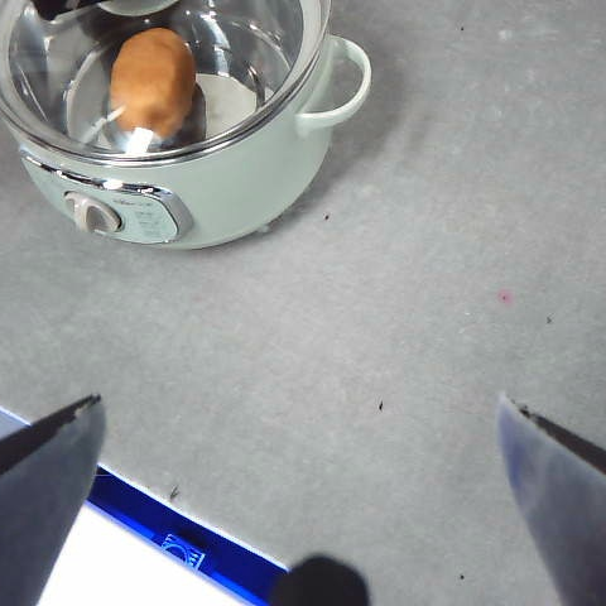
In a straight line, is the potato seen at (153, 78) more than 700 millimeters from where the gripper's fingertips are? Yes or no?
No.
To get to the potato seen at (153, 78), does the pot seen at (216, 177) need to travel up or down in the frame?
up
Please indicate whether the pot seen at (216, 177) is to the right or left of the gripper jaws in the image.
left
